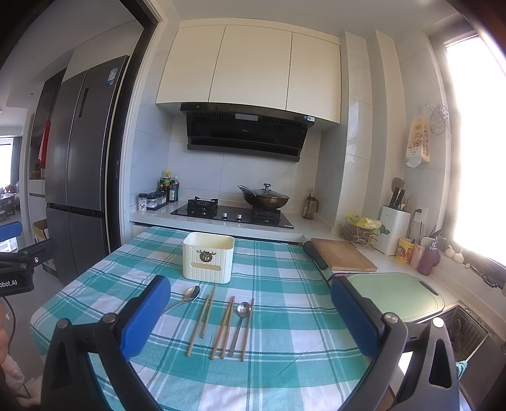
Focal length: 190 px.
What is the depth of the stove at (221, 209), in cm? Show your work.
Real size ≈ 71.9 cm
Endpoints: (184, 205), (286, 218)
Size in the image = √((286 − 184)² + (218 − 205)²) = 103 px
Depth = focal length × real size ÷ size in the image = 190 × 71.9 ÷ 103 = 132.6 cm
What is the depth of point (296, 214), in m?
1.618
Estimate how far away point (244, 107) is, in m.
1.091
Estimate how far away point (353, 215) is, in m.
1.123
